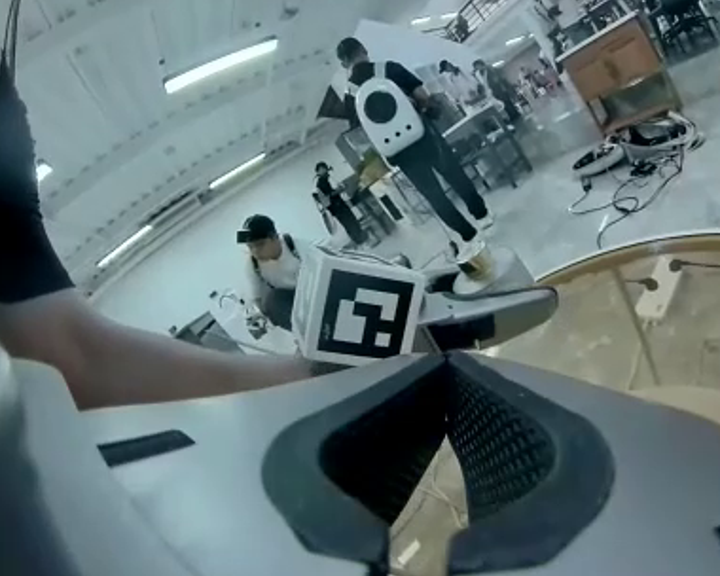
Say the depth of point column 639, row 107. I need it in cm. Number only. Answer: 112.8
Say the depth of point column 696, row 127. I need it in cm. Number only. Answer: 65.0
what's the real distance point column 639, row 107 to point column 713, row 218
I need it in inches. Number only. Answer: 59.5
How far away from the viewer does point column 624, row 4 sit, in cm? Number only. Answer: 94.4
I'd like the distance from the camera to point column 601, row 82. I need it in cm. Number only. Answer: 107.3
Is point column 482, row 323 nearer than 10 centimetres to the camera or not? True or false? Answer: False.
